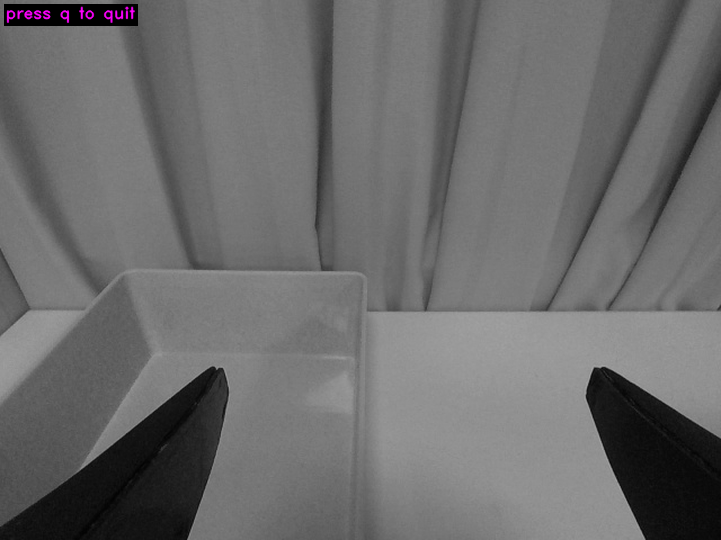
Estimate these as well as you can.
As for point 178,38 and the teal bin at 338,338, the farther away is the teal bin at 338,338.
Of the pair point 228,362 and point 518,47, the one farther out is point 228,362.
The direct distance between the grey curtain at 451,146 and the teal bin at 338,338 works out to 0.223 m.
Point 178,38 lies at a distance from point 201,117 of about 0.066 m.
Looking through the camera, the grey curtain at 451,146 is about 0.440 m away.
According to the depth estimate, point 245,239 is 0.482 m from the camera.
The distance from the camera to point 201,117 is 0.405 m.
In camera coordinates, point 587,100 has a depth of 0.402 m.
